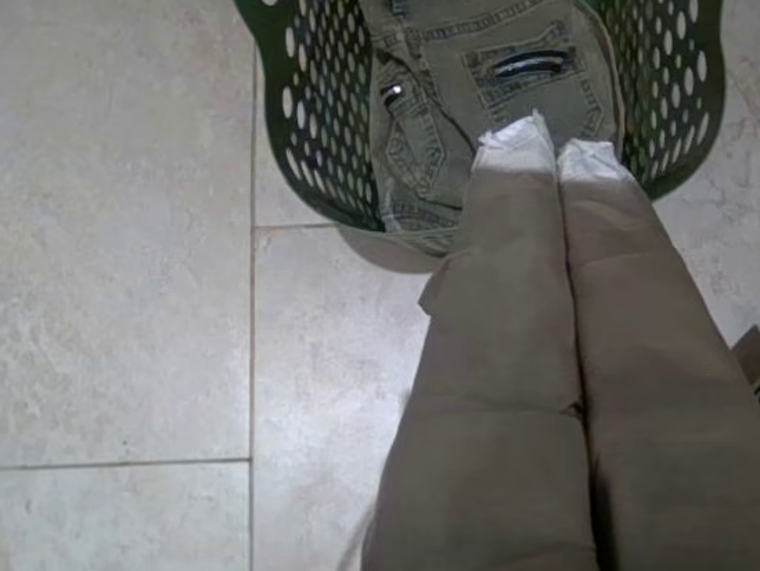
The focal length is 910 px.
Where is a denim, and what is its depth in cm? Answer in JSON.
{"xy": [492, 51], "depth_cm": 77.0}
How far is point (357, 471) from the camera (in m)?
0.76
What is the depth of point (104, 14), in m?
0.86
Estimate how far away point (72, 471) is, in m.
0.77
